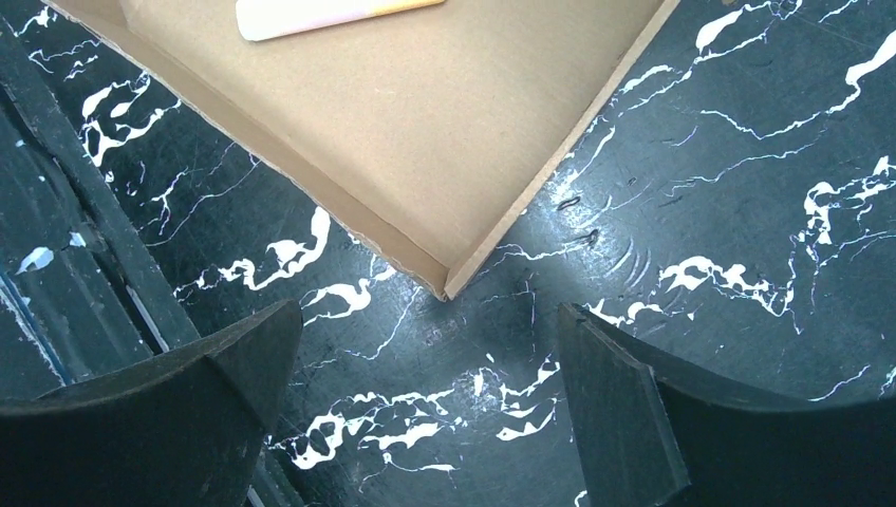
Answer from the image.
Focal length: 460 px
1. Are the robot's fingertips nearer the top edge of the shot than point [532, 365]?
yes
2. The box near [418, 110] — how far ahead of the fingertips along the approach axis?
14.4 cm
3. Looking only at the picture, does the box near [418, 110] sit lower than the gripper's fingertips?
no
